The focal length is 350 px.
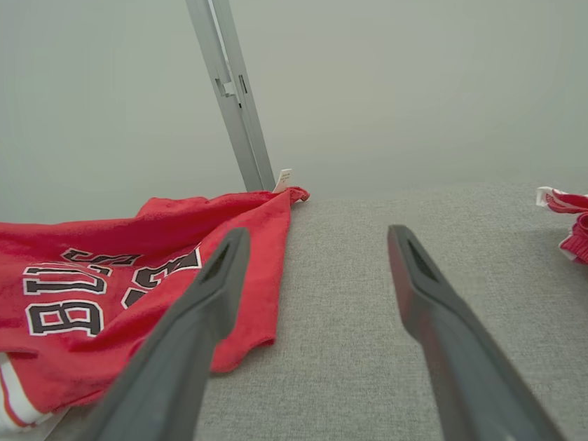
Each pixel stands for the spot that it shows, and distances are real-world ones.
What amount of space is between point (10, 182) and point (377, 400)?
1094 mm

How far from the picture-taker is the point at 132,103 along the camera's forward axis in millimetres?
741

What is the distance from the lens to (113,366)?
22.6 cm

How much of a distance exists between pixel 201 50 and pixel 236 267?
0.68 m

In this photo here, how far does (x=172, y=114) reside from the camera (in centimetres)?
74.0

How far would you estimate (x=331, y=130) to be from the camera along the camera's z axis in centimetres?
69.6

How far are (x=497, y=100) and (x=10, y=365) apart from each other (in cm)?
74.5

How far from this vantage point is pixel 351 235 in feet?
1.18

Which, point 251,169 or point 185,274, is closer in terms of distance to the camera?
point 185,274

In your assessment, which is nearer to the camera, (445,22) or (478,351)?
(478,351)

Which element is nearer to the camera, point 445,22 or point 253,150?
point 445,22

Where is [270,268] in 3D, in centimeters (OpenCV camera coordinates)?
(-2.0, 4.2, 30.2)

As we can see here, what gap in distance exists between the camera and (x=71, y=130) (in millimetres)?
802

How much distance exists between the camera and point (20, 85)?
0.76 meters

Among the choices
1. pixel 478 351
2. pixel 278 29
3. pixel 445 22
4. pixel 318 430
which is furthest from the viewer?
pixel 278 29

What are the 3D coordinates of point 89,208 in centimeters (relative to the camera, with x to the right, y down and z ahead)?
(-53.6, -3.1, 91.6)

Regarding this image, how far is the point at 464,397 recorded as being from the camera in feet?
0.20

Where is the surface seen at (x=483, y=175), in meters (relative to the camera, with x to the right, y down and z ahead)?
(0.384, -0.090, 0.684)

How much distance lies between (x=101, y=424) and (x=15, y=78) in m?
0.98

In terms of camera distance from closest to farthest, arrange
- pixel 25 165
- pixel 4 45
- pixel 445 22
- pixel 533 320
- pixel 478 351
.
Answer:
1. pixel 478 351
2. pixel 533 320
3. pixel 445 22
4. pixel 4 45
5. pixel 25 165

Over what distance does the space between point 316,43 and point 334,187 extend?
29.1 centimetres

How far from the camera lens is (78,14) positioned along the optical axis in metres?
0.66

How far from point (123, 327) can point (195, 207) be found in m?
0.13
